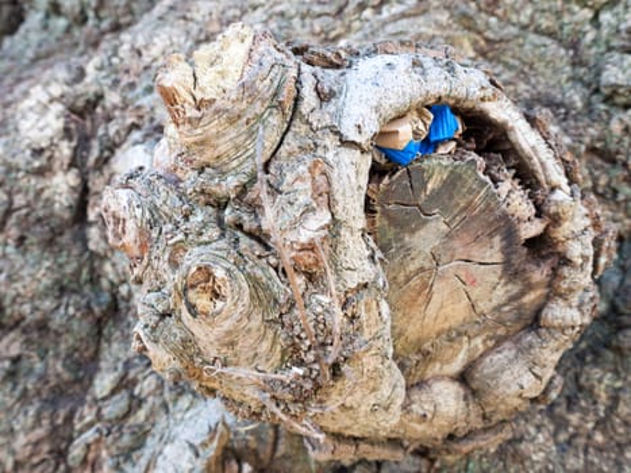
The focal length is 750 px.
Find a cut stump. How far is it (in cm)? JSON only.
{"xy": [354, 247], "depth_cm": 38.6}
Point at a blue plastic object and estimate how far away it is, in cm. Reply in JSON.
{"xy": [430, 141], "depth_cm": 44.6}
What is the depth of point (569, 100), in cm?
59.5
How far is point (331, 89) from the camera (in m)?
0.401
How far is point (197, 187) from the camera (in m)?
0.384
